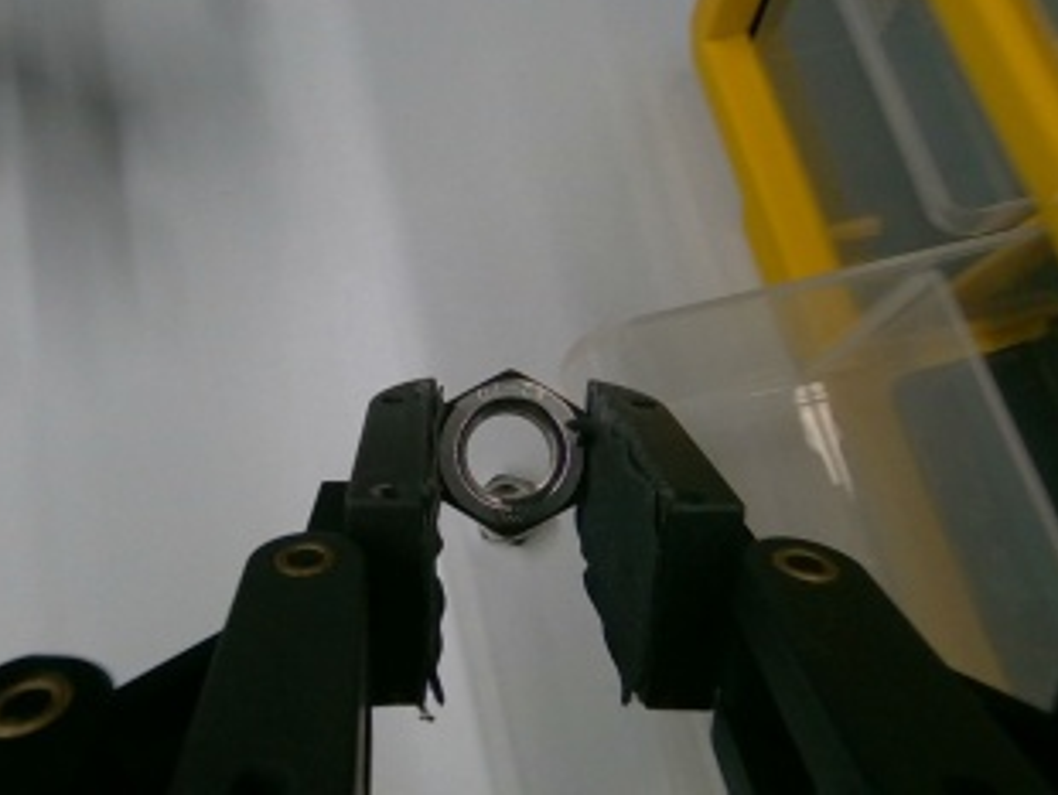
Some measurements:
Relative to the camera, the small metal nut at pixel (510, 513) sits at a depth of 9.3 centimetres.
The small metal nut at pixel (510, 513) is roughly 1.9 centimetres across.
